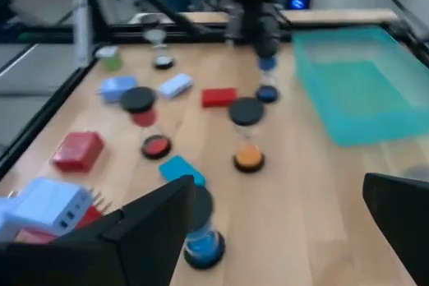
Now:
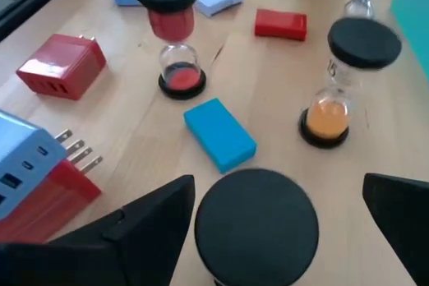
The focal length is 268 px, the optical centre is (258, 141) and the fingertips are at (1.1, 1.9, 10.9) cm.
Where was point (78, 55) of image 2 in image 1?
[87, 143]
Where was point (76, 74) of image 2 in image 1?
[87, 156]
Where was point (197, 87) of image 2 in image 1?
[165, 149]
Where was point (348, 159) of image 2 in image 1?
[266, 177]
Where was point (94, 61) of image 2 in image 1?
[97, 145]
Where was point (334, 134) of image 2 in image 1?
[253, 163]
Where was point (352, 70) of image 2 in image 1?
[244, 127]
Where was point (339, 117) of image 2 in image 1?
[253, 152]
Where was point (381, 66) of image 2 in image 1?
[253, 123]
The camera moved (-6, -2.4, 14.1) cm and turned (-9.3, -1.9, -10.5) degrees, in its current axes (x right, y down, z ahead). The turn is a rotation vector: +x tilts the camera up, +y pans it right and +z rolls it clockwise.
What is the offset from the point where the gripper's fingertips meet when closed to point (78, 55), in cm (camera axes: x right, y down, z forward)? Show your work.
Same point in image 1: (87, 143)
Lens distortion: small
With the camera's turn undone = (87, 143) rotated by (9.3, 1.9, 10.5) degrees = (102, 69)
Shift in x = 102 - 78 = 24 px
Pixels from centre = 102 - 258 = -156 px
Depth = (focal length × move right - pixels from centre × move ahead) / shift = (268 × (-6) - (-156) × 14.1) / 24 = (-1608 - (-2199.6)) / 24 = 591.6 / 24 = 24.7 cm
Right of the camera ≈ -16.8 cm
Down from the camera ≈ -7.9 cm
Offset = (right, down, depth) - fingertips = (-16.8, -7.9, 24.7) - (1.1, 1.9, 10.9) = (-17.9, -9.8, 13.8) cm
Between the fingers? no
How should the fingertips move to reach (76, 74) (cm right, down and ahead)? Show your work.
Same point in image 1: (87, 156)
Lens distortion: small
With the camera's turn undone = (87, 156) rotated by (9.3, 1.9, 10.5) degrees = (101, 82)
Shift in x = 101 - 76 = 25 px
Pixels from centre = 101 - 258 = -157 px
Depth = (focal length × move right - pixels from centre × move ahead) / shift = (268 × (-6) - (-157) × 14.1) / 25 = (-1608 - (-2213.7)) / 25 = 605.7 / 25 = 24.2 cm
Right of the camera = (x - centre x) × depth / focal length = (76 - 258) × 24.2 / 268 = -16.4 cm
Down from the camera = (y - centre y) × depth / focal length = (74 - 141) × 24.2 / 268 = -6.0 cm
Offset = (right, down, depth) - fingertips = (-16.4, -6.0, 24.2) - (1.1, 1.9, 10.9) = (-17.5, -7.9, 13.3) cm
Between the fingers? no
